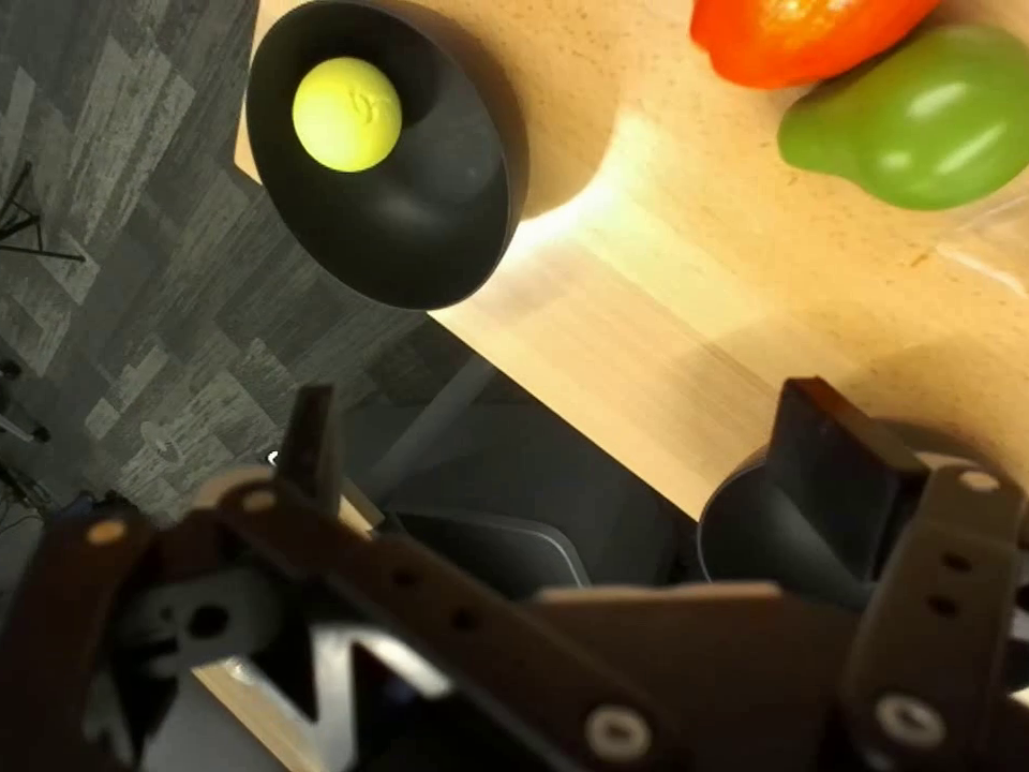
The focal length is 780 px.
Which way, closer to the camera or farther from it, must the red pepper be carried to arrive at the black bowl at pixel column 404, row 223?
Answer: farther
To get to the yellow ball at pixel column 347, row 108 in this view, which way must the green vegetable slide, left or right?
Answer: left
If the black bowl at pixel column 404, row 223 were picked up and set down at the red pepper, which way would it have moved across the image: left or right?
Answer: right
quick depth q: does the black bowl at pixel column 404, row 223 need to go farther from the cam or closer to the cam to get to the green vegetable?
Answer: closer
